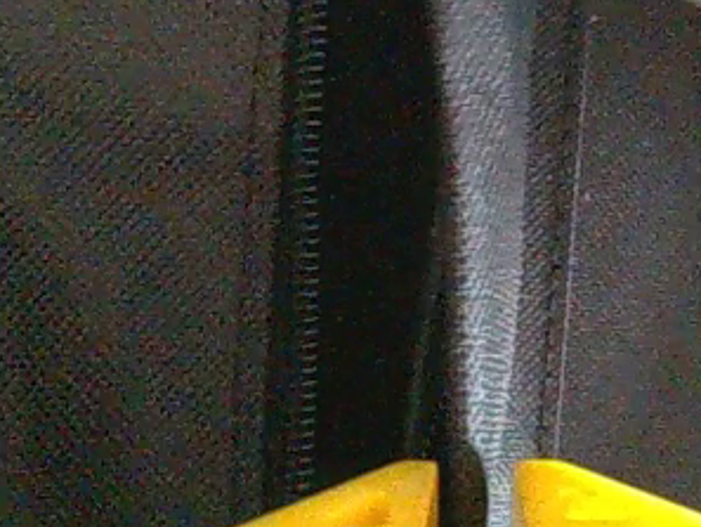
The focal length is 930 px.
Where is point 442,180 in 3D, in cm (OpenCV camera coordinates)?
(1.2, -1.1, 11.9)

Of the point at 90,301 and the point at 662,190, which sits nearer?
the point at 90,301

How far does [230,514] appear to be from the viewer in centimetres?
12.8

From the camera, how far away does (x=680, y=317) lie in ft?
0.500

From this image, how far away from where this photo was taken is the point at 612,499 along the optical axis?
0.267 ft

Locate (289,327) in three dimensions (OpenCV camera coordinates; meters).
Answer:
(-0.008, 0.008, 0.127)

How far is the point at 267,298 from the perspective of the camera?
12.7cm

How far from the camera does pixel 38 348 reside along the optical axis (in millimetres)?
126

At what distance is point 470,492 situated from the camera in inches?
4.11

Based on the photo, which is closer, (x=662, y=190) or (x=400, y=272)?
(x=400, y=272)

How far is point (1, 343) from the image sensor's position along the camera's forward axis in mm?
126

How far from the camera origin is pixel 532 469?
0.089m

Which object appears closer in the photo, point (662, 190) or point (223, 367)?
point (223, 367)

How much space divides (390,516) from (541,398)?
66mm

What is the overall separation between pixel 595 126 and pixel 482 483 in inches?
2.62

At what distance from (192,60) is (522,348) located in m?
0.063

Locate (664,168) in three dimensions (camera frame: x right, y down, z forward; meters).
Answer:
(0.052, -0.016, 0.149)

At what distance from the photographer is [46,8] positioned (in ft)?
0.399

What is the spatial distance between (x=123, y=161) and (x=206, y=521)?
4.8 cm

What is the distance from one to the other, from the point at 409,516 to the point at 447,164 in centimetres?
5.1
